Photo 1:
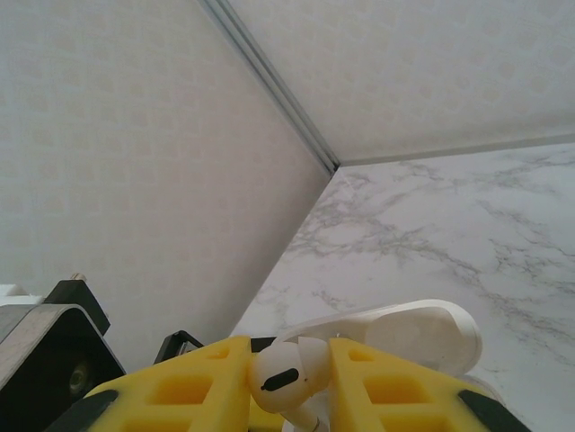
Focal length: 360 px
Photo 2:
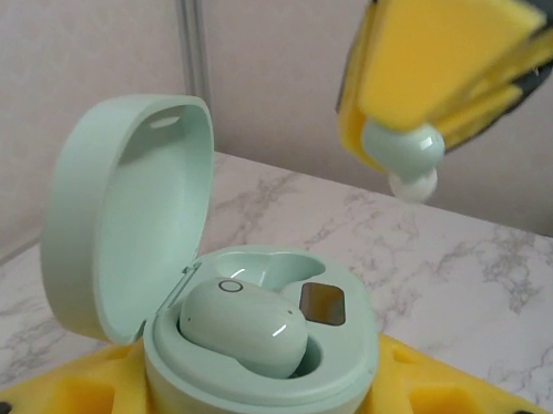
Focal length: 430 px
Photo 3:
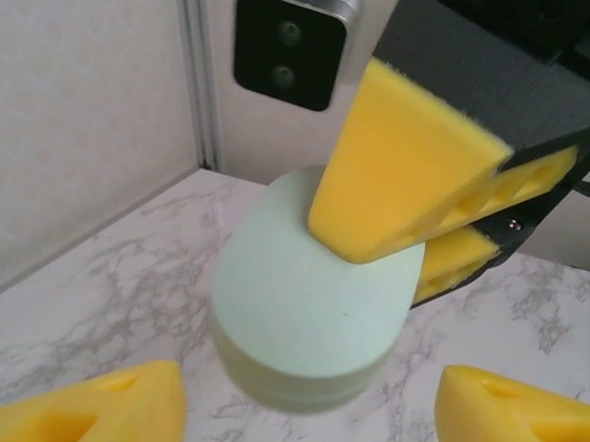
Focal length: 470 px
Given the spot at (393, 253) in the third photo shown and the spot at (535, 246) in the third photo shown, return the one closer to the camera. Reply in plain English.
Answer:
Going with the spot at (393, 253) in the third photo shown.
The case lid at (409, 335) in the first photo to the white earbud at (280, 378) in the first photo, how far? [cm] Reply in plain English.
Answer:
The distance is about 5.5 cm.
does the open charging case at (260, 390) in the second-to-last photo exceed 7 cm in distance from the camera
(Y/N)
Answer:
N
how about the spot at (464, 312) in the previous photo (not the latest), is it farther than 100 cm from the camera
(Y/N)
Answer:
N
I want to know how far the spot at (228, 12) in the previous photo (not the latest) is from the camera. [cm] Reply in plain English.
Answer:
I'd estimate 78.0 cm.
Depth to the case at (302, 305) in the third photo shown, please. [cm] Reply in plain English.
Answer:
Depth: 8.9 cm.
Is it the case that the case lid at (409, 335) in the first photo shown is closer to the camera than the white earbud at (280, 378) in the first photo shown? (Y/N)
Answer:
N
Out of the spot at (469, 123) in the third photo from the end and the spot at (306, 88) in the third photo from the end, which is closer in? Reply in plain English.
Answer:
The spot at (469, 123) in the third photo from the end is closest.
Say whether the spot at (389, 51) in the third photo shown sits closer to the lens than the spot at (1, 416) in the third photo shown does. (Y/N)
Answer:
N
